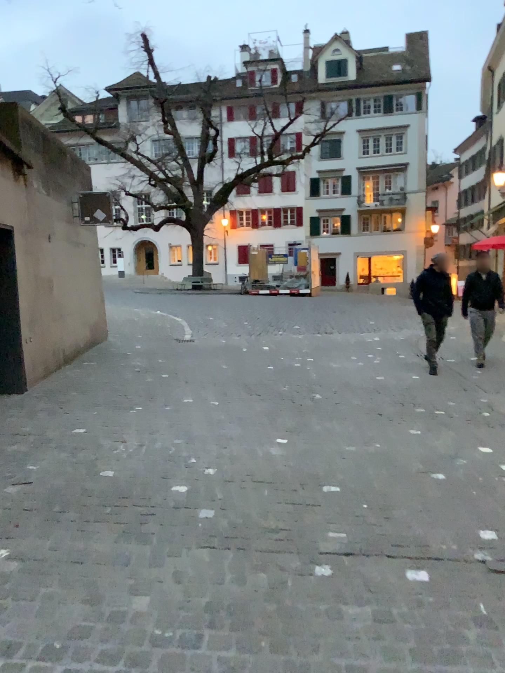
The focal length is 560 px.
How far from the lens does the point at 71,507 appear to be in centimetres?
317

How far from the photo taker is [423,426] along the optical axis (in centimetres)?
489

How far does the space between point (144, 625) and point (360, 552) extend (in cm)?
111

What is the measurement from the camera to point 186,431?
15.5 ft

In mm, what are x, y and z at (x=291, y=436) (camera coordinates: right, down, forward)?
(336, 888, 4598)

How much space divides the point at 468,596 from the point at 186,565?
123 cm

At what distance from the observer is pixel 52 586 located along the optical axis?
7.78 feet

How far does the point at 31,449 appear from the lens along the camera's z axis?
421cm

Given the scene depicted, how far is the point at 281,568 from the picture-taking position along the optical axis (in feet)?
8.39

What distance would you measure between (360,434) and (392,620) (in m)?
2.54

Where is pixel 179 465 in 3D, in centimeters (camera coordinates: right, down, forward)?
(-51, 96, 390)

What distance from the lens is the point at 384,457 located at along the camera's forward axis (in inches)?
162

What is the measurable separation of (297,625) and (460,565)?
3.04 feet

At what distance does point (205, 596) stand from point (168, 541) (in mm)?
513

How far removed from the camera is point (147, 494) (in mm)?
3369

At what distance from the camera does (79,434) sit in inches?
181

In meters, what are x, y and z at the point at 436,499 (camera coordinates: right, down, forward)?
(1.12, 1.03, 3.37)
